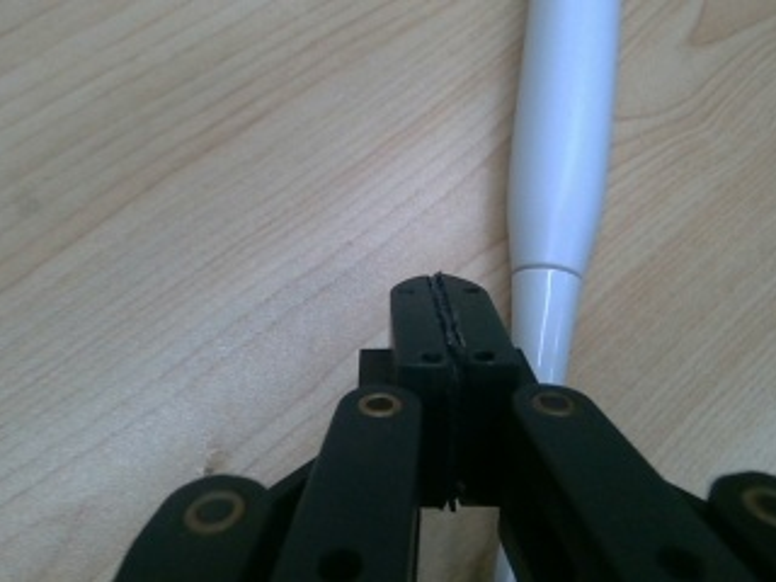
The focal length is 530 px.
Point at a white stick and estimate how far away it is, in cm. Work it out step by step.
Position in the image: (561, 158)
Opposite edges: (510, 185), (602, 194)
Span in the image = sqrt((602 - 510)^2 + (194 - 185)^2) = 92 px
Physical span ≈ 2.3 cm
Distance from the camera = focal length * physical span / span in the image = 530 * 2.3 / 92 = 13.2 cm
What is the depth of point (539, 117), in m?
0.138
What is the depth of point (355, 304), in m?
0.133
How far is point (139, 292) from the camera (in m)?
0.129
